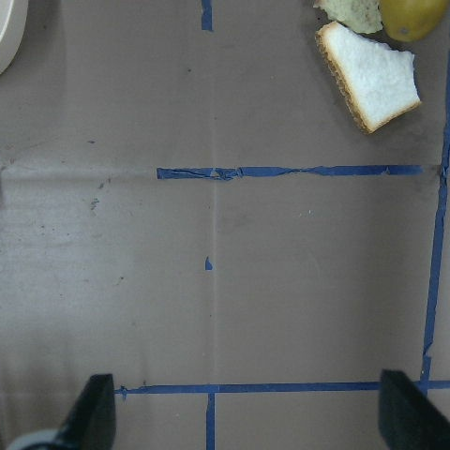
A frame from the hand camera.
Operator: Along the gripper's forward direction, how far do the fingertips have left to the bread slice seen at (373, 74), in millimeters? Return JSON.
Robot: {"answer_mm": 269}
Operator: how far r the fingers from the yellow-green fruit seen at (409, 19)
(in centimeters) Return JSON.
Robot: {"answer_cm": 34.7}
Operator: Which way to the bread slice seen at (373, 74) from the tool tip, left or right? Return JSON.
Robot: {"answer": "right"}
